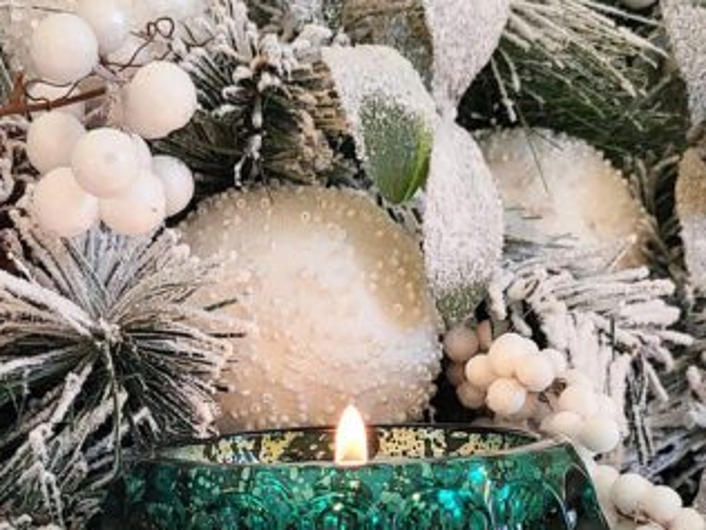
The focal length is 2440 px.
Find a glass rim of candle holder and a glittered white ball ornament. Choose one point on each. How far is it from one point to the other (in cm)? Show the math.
Glass rim of candle holder: at (378, 446), depth ≈ 64.3 cm
Glittered white ball ornament: at (316, 307), depth ≈ 63.0 cm
Offset in the image plane ≈ 3.9 cm
Depth offset = 64.3 - 63.0 = 1.3 cm
Total distance = √(offset in the image plane² + depth offset²) = √(3.9² + 1.3²) = 4.1 cm
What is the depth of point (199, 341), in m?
0.60
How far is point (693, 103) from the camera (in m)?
0.71
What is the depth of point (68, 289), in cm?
60.4
